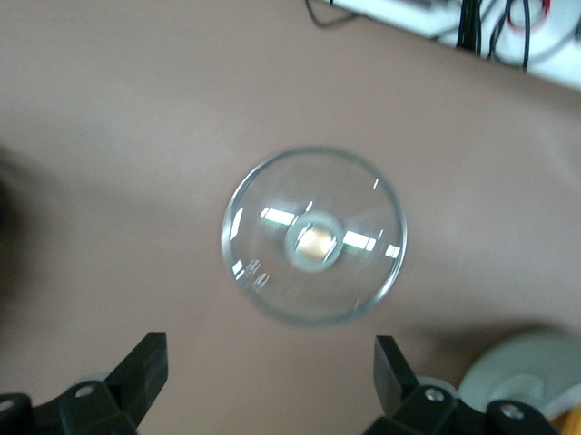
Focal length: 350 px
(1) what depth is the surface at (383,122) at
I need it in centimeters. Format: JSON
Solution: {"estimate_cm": 46.0}
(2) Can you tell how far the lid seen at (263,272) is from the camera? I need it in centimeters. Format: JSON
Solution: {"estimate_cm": 47.4}
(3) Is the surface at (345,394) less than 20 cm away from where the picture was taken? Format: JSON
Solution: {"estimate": false}
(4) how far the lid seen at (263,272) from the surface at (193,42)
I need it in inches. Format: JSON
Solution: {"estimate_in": 12.5}
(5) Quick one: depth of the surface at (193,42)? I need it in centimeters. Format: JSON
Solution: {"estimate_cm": 45.8}
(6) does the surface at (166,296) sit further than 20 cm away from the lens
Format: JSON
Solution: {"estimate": true}
